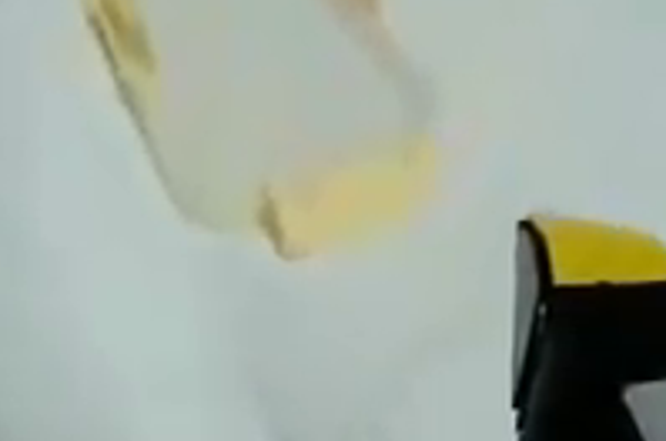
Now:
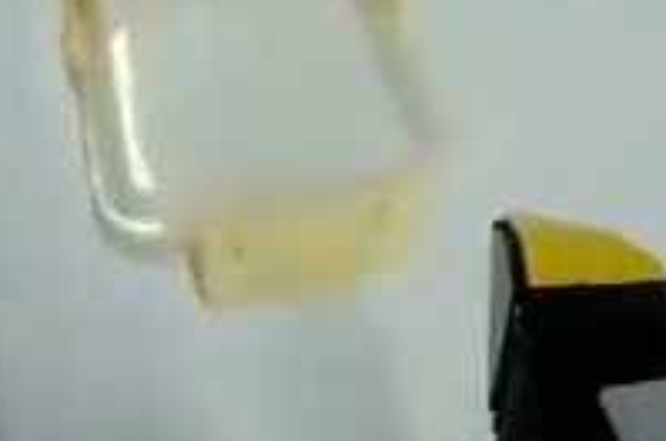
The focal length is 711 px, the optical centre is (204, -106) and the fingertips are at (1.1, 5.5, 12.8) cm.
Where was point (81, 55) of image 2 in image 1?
[137, 78]
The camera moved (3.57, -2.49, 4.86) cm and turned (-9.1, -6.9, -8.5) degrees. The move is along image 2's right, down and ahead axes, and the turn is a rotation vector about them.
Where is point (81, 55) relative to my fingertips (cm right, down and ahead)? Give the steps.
Same point in image 1: (137, 78)
Lens distortion: small
With the camera's turn undone = (137, 78) rotated by (9.1, 6.9, 8.5) degrees = (206, -44)
Parallax in x = 206 - 81 = 125 px
Pixels from centre = 206 - 204 = 2 px
Depth = (focal length × move right - pixels from centre × move ahead) / parallax = (711 × 3.57 - 2 × 4.86) / 125 = (2538.27 - 9.72) / 125 = 2528.55 / 125 = 20.2 cm
Right of the camera ≈ -3.6 cm
Down from the camera ≈ 4.7 cm
From the fingertips = (right, down, depth) - fingertips = (-3.6, 4.7, 20.2) - (1.1, 5.5, 12.8) = (-4.7, -0.8, 7.4) cm
Between the fingers? no
